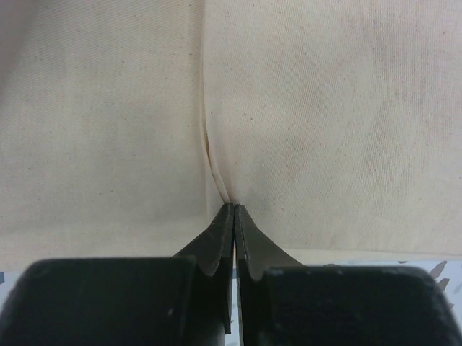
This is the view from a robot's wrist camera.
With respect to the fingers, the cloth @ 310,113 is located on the right.
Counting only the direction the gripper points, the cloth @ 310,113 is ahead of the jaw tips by 0.025 meters.
